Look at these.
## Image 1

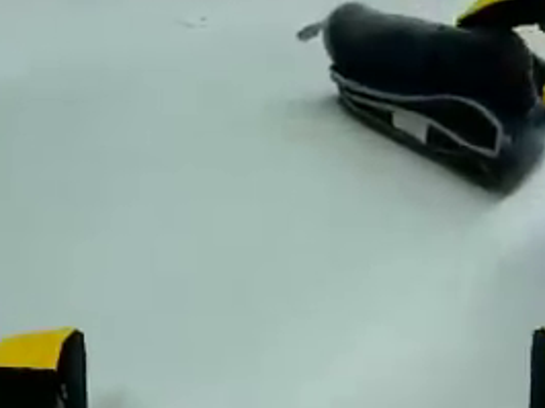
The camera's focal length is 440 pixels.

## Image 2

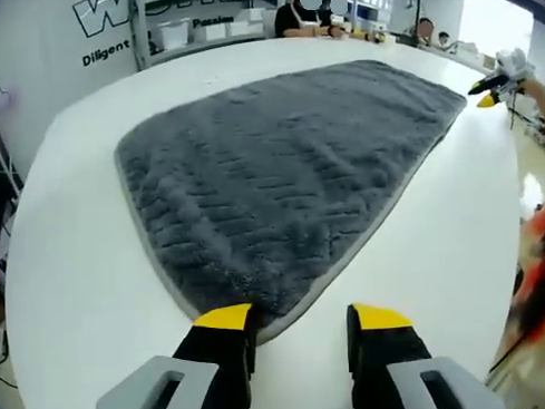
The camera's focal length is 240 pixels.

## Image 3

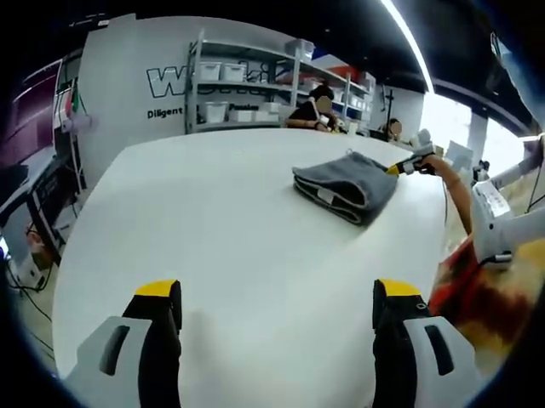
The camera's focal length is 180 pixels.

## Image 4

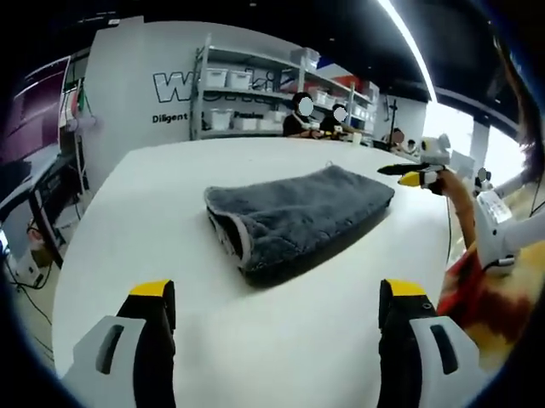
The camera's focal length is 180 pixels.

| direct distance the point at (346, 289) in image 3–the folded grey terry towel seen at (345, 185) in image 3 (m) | 0.17 |
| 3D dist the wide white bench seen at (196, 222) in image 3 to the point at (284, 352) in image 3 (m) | 0.20 |
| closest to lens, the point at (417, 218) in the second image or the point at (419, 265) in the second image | point at (419, 265) in the second image |
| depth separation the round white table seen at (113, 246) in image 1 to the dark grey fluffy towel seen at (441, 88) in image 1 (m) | 0.07 |
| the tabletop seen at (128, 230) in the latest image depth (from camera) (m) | 0.20 |
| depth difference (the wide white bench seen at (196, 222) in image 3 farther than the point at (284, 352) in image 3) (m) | 0.13 |
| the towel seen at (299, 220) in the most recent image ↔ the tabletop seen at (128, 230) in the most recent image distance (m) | 0.25 |
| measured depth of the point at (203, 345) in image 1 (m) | 0.16 |
